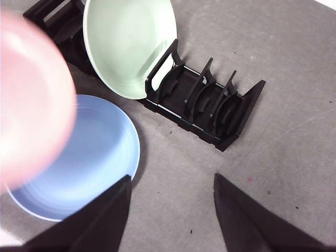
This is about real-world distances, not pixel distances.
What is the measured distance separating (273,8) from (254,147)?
0.387 m

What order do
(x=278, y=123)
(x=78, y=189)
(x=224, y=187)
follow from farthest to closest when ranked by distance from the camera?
(x=278, y=123)
(x=78, y=189)
(x=224, y=187)

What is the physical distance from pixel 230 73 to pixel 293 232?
1.507 feet

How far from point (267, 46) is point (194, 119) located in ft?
0.902

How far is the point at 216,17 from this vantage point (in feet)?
1.843

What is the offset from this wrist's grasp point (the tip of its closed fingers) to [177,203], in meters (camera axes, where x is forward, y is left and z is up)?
(0.257, -0.008, -0.095)

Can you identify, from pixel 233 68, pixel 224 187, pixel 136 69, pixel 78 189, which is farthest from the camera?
pixel 233 68

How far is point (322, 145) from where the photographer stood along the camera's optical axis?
458 millimetres

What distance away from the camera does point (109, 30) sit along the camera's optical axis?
359mm

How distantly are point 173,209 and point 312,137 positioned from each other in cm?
30.5

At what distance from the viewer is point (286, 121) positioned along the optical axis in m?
0.470

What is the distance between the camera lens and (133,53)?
16.14 inches

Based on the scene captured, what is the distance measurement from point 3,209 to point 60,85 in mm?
212

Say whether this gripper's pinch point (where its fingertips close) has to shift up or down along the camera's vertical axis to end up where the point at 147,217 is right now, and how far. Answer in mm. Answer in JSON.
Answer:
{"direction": "down", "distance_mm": 112}

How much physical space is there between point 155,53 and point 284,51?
30.9cm

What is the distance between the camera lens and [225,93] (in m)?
0.457

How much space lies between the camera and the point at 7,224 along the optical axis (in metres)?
0.336

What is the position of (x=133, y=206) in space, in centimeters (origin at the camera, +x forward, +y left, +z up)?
(37.0, 6.1, -12.6)

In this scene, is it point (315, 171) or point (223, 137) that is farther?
point (315, 171)

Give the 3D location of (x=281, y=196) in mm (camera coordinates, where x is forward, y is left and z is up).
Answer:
(407, -187, -121)

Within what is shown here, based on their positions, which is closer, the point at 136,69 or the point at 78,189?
the point at 78,189

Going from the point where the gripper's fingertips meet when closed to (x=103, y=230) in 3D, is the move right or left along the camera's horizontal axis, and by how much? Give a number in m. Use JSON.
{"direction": "left", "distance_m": 0.025}

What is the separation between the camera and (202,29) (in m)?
0.541

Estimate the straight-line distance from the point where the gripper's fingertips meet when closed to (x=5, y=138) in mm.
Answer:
229

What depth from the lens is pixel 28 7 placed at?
49.8 centimetres

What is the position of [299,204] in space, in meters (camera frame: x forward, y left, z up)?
(0.406, -0.216, -0.134)

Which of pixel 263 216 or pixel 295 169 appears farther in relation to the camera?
pixel 295 169
